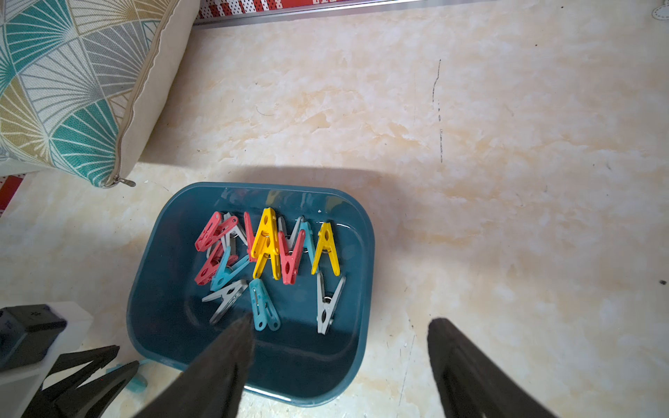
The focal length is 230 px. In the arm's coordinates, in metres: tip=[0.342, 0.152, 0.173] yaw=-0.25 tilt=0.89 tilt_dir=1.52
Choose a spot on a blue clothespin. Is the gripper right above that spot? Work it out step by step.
Blue clothespin: pixel (266, 317)
Going straight down, the gripper lands at: (364, 327)
Error right in the image ≈ -0.111 m
Error up in the image ≈ 0.005 m
Image right, in the arm's axes = (cos(yaw), sin(yaw)) = (cos(-0.25), sin(-0.25)) = (0.969, -0.247)
Image up, in the arm's axes = (-sin(yaw), cos(yaw)) = (0.247, 0.969)
Move = error right × image right + error up × image up = -0.111 × (0.969, -0.247) + 0.005 × (0.247, 0.969) = (-0.106, 0.032) m
Target = tip + move = (0.342, 0.152) + (-0.106, 0.032) = (0.236, 0.184) m
Distance to move = √((-0.106)² + 0.032²) = 0.111 m
Lined up (within 0.02 m)? 0.111 ≥ 0.02, so no
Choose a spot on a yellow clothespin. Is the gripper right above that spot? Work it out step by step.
Yellow clothespin: pixel (266, 244)
Going straight down, the gripper lands at: (364, 327)
Error right in the image ≈ -0.115 m
Error up in the image ≈ 0.076 m
Image right, in the arm's axes = (cos(yaw), sin(yaw)) = (cos(-0.25), sin(-0.25)) = (0.969, -0.247)
Image up, in the arm's axes = (-sin(yaw), cos(yaw)) = (0.247, 0.969)
Move = error right × image right + error up × image up = -0.115 × (0.969, -0.247) + 0.076 × (0.247, 0.969) = (-0.093, 0.102) m
Target = tip + move = (0.342, 0.152) + (-0.093, 0.102) = (0.249, 0.254) m
Distance to move = √((-0.093)² + 0.102²) = 0.138 m
Lined up (within 0.02 m)? 0.138 ≥ 0.02, so no
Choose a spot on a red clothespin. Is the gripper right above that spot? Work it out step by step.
Red clothespin: pixel (210, 267)
Going straight down, the gripper lands at: (364, 327)
Error right in the image ≈ -0.194 m
Error up in the image ≈ 0.055 m
Image right, in the arm's axes = (cos(yaw), sin(yaw)) = (cos(-0.25), sin(-0.25)) = (0.969, -0.247)
Image up, in the arm's axes = (-sin(yaw), cos(yaw)) = (0.247, 0.969)
Move = error right × image right + error up × image up = -0.194 × (0.969, -0.247) + 0.055 × (0.247, 0.969) = (-0.174, 0.101) m
Target = tip + move = (0.342, 0.152) + (-0.174, 0.101) = (0.168, 0.253) m
Distance to move = √((-0.174)² + 0.101²) = 0.201 m
Lined up (within 0.02 m)? 0.201 ≥ 0.02, so no
